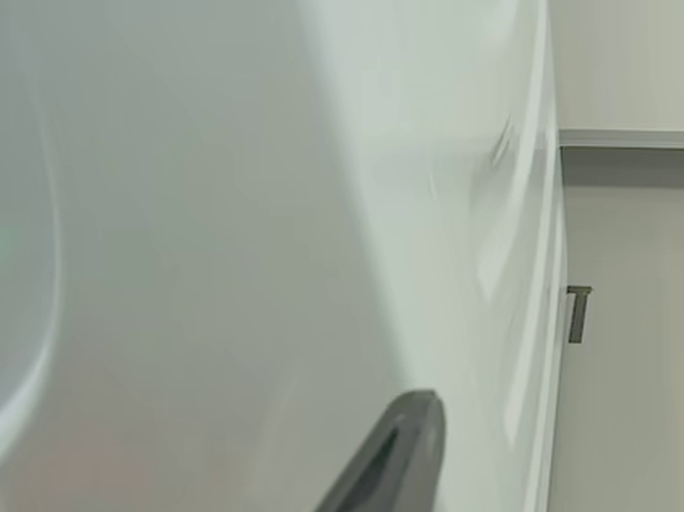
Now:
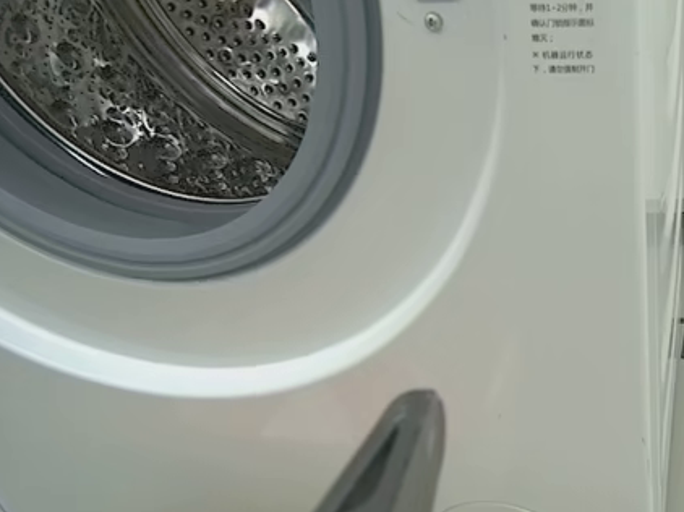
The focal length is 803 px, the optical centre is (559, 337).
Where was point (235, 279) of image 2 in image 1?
out of view
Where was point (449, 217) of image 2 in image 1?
[42, 257]
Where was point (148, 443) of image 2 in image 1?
out of view
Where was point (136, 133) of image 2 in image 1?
out of view
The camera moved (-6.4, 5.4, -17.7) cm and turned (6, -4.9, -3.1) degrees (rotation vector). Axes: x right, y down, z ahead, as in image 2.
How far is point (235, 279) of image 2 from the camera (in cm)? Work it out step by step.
Same point in image 1: out of view, so can't triangulate
Estimated depth ≈ 44.9 cm
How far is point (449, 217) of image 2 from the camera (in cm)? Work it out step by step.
Same point in image 1: (42, 257)
Lens distortion: small
Corrected for the turn = (42, 257) rotated by (-6, 4.9, 3.1) degrees = (140, 319)
Shift in x = 140 - 449 = -309 px
Pixels from centre = 140 - 559 = -419 px
Depth = (focal length · move right - pixels from centre · move ahead) / shift = (803 · (-6.4) - (-419) · (-17.7)) / (-309) = (-5139.2 - 7416.3) / (-309) = -12555.5 / (-309) = 40.6 cm
